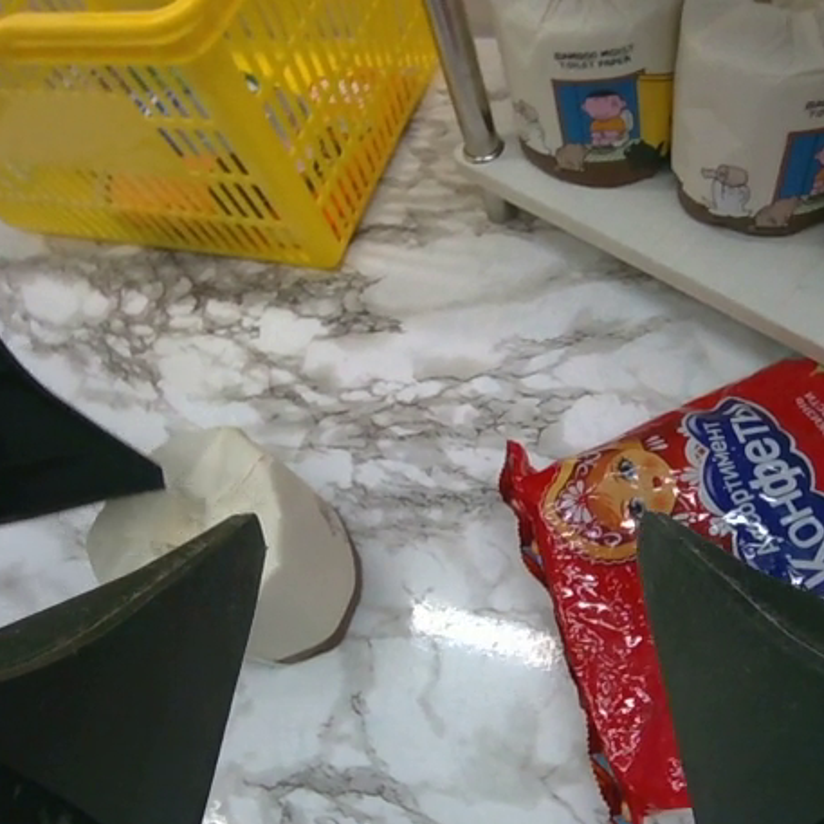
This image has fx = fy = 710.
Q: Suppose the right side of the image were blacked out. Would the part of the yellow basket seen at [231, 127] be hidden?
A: no
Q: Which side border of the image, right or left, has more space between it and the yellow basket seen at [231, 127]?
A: right
